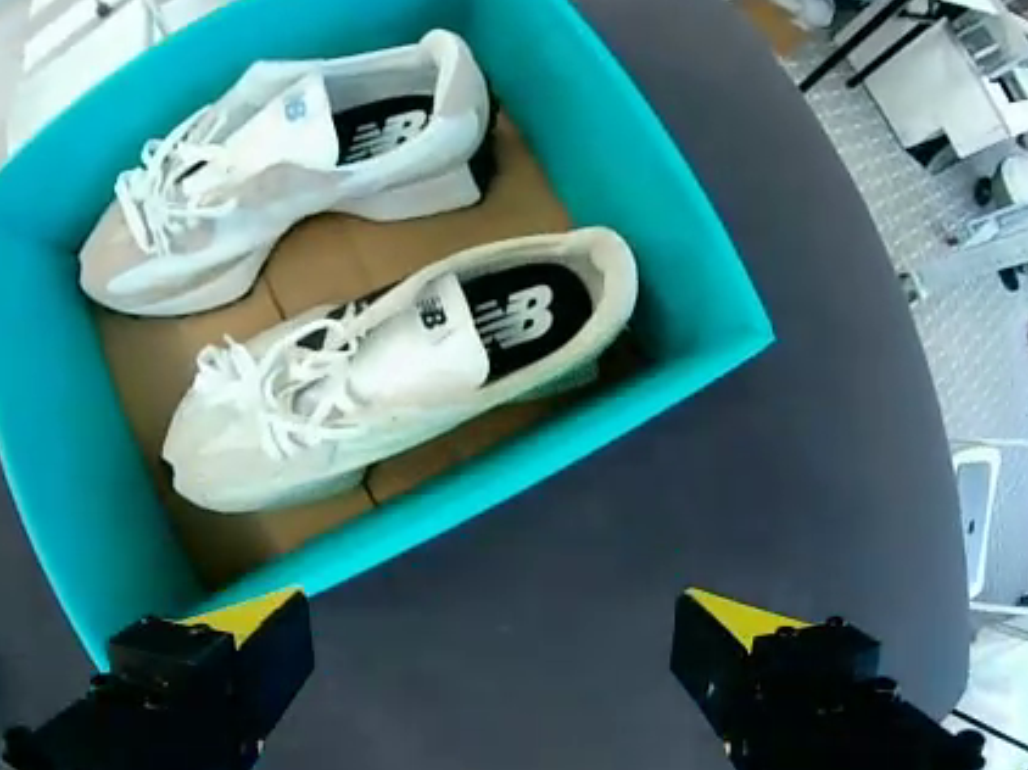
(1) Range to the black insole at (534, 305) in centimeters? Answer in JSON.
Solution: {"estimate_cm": 29.2}
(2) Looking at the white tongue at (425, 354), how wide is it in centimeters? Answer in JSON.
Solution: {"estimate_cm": 5.9}
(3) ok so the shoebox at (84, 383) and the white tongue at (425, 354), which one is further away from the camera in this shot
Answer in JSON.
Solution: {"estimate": "shoebox"}
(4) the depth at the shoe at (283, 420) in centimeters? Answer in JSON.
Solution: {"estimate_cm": 22.9}
